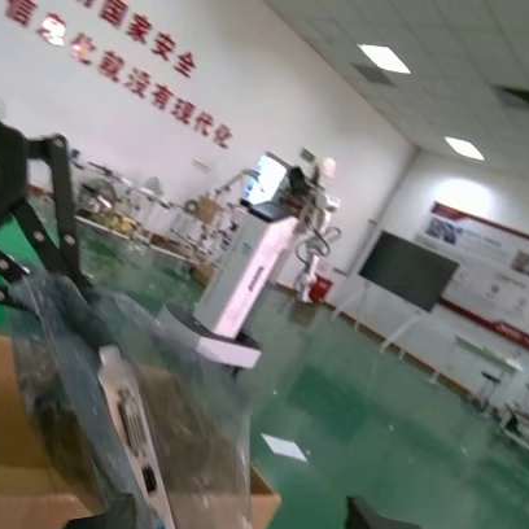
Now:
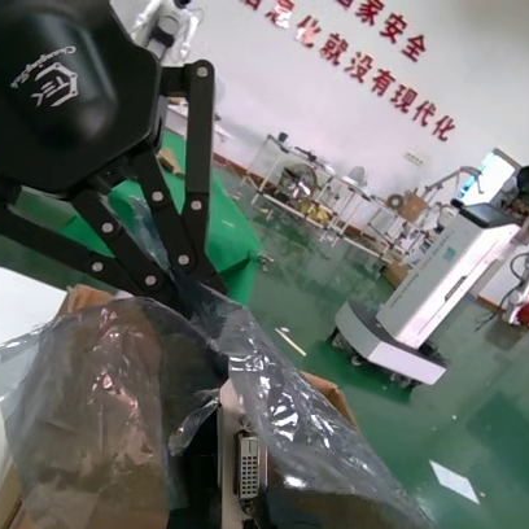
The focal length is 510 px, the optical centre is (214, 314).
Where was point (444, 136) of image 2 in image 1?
[224, 144]
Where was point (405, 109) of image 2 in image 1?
[186, 121]
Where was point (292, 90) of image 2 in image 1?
[77, 107]
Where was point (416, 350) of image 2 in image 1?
[234, 339]
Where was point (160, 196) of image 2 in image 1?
[40, 235]
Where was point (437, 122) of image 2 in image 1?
[216, 131]
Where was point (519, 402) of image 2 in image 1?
[323, 368]
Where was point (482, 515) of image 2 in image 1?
[311, 470]
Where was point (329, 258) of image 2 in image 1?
[140, 267]
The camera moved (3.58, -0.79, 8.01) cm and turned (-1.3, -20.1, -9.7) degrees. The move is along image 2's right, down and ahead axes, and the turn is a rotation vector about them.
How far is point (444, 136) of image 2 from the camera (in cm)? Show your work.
Match in image 1: (224, 144)
Lens distortion: small
With the camera's turn undone = (224, 144) rotated by (1.3, 20.1, 9.7) degrees = (446, 137)
Disparity in x = 446 - 444 = 2 px, too small to triangulate
Depth by eye ≈ 565.3 cm
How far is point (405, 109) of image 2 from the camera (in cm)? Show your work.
Match in image 1: (186, 121)
Lens distortion: small
With the camera's turn undone = (186, 121) rotated by (1.3, 20.1, 9.7) degrees = (406, 110)
Disparity in x = 406 - 405 = 1 px, too small to triangulate
Depth by eye ≈ 554.4 cm
